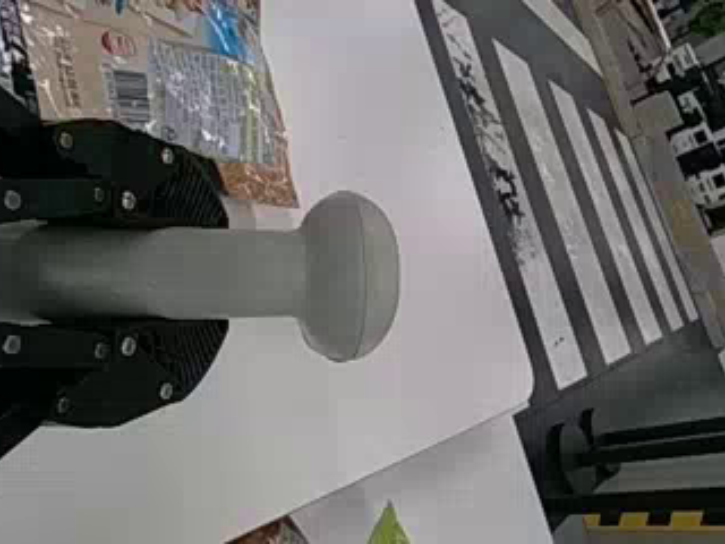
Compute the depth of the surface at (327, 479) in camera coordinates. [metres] approximately 0.305 metres
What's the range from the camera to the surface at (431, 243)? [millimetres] approximately 473 millimetres
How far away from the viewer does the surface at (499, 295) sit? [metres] approximately 0.535 metres
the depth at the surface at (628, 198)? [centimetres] approximately 463.2 centimetres
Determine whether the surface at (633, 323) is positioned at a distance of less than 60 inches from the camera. no
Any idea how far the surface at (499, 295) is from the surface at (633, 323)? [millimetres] approximately 3423 millimetres
